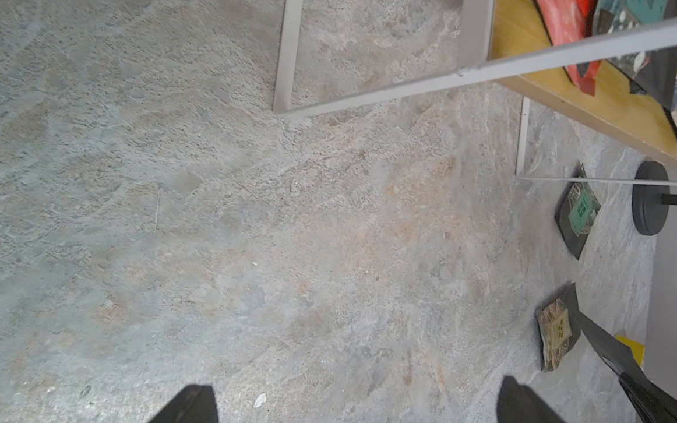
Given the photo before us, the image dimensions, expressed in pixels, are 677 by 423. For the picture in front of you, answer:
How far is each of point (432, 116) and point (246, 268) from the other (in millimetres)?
194

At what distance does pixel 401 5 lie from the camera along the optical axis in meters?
0.30

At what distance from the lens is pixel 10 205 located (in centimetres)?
19.1

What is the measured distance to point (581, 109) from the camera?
6.10 inches

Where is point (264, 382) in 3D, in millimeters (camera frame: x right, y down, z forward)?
(-48, 104, 271)

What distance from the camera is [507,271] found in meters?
0.41

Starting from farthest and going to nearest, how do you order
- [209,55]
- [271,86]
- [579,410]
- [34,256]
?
[579,410] → [271,86] → [209,55] → [34,256]

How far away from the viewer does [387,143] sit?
31.0cm

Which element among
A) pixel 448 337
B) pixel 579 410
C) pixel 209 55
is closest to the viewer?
pixel 209 55

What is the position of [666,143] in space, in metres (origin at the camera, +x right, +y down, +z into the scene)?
(0.193, -0.038, 0.217)

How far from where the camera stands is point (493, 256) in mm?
397

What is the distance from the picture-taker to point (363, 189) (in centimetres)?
30.0

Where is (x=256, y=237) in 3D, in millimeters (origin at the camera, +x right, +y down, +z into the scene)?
(-53, 15, 258)

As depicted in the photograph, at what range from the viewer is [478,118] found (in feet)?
1.21

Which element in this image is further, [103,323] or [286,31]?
[286,31]

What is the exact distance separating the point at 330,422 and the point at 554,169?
1.163ft

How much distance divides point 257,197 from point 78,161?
0.10 m

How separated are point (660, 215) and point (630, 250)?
91mm

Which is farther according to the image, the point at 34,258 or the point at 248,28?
the point at 248,28

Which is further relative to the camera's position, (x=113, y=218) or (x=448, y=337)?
(x=448, y=337)

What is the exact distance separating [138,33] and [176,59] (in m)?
0.02

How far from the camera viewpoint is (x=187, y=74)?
0.741 ft

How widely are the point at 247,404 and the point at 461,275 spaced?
8.39 inches
